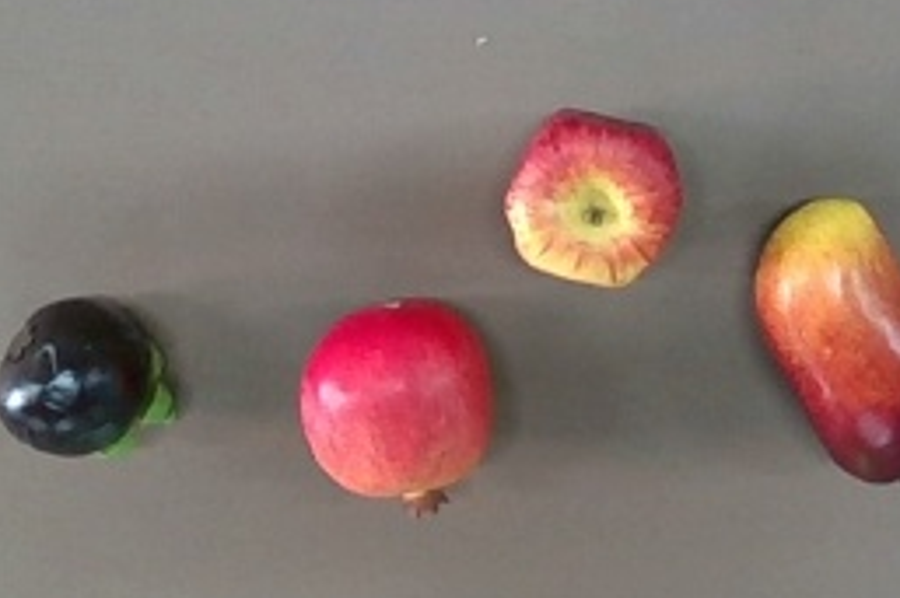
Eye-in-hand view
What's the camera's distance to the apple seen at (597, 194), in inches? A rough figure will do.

20

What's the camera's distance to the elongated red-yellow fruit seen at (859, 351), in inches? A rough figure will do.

21

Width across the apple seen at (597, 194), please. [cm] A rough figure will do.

6

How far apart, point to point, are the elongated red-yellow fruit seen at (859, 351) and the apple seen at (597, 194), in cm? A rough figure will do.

12

